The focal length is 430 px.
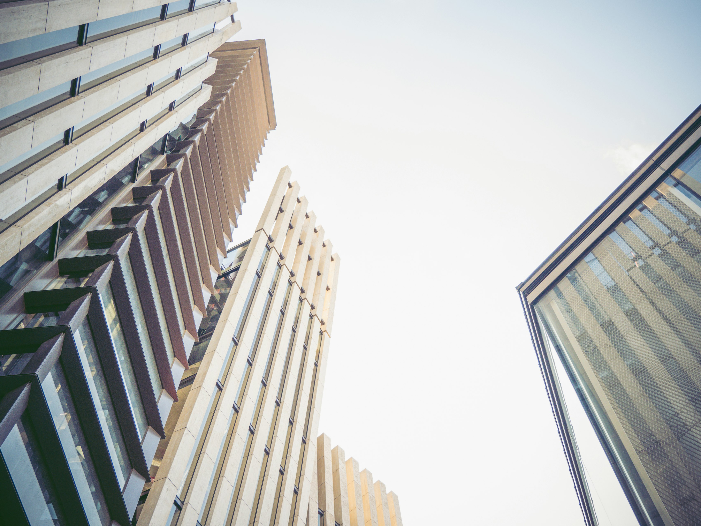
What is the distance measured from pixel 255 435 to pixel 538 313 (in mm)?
15049

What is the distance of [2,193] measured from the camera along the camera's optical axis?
10831mm

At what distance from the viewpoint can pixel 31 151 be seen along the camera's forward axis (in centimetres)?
1223

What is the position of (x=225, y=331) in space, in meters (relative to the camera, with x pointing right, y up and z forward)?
(-6.19, -3.41, 21.69)

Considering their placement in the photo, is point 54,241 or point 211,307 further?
point 211,307

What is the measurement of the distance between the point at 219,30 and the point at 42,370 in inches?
927

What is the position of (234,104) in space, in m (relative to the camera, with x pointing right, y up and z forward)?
(-8.73, 11.98, 33.07)

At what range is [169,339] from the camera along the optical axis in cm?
1770

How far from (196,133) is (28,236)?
1287 cm

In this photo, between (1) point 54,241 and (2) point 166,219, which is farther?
(2) point 166,219

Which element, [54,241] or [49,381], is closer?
[49,381]

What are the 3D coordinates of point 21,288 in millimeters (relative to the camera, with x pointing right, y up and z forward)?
(-9479, -740, 12804)

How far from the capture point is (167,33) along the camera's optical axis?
1826cm

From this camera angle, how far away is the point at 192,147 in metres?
22.0

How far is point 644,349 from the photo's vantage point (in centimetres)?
982

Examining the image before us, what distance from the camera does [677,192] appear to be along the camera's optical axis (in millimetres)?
9509

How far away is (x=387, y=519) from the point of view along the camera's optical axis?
34.8 meters

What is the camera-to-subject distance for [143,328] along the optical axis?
1545 centimetres

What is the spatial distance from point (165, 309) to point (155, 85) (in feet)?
33.1

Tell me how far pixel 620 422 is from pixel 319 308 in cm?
2826

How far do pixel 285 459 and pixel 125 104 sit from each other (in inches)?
772

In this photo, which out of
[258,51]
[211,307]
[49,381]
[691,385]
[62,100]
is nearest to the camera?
[691,385]

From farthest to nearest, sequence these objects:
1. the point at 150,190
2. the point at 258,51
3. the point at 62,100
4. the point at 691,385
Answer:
the point at 258,51 → the point at 150,190 → the point at 62,100 → the point at 691,385
